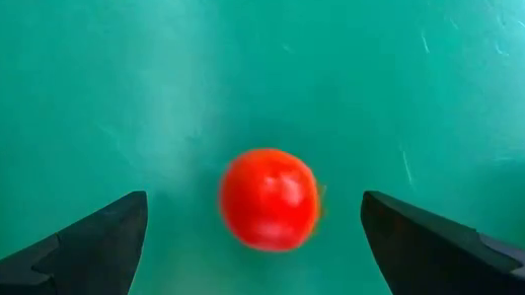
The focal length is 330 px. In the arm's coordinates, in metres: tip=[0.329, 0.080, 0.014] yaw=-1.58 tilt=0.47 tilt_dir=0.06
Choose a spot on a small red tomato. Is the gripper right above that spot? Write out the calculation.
Small red tomato: pixel (270, 198)
Going straight down, the gripper lands at: (263, 208)
Error right in the picture ~ 0.002 m
Error up in the picture ~ 0.004 m
Picture right, in the arm's axes = (cos(yaw), sin(yaw)) = (cos(-1.58), sin(-1.58)) = (-0.009, -1.000)
Picture up, in the arm's axes = (-sin(yaw), cos(yaw)) = (1.000, -0.009)
Move = error right * picture right + error up * picture up = 0.002 * (-0.009, -1.000) + 0.004 * (1.000, -0.009) = (0.004, -0.002) m
New position = tip + move = (0.329, 0.080) + (0.004, -0.002) = (0.333, 0.078) m
Distance to move = sqrt(0.004**2 + (-0.002)**2) = 0.004 m
Lined up (within 0.02 m)? 0.004 < 0.02, so yes
